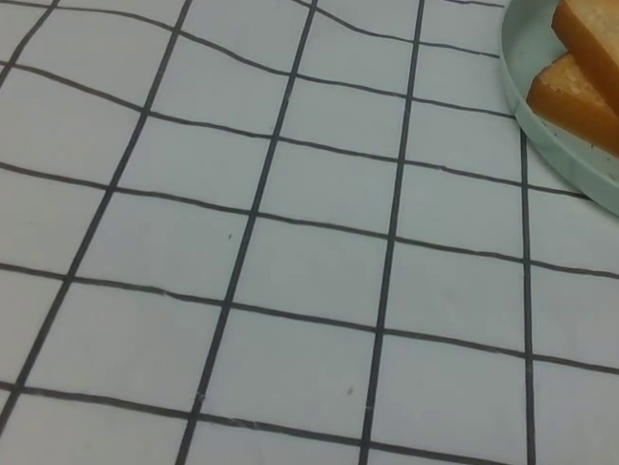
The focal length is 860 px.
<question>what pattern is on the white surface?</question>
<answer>a grid of dark lines</answer>
<question>How big is the depth gap between the green plate located at x=531, y=31 and point x=580, y=218 (cm)? Round it. Say it as you would aloud.</question>
<answer>seven centimetres</answer>
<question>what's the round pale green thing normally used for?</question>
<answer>holding or serving food</answer>
<question>Distance of point x=53, y=331 from the lens (cm)? Round it. Say it as you would aloud.</question>
<answer>twenty-five centimetres</answer>
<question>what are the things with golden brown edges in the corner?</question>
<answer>they look like slices of bread.</answer>
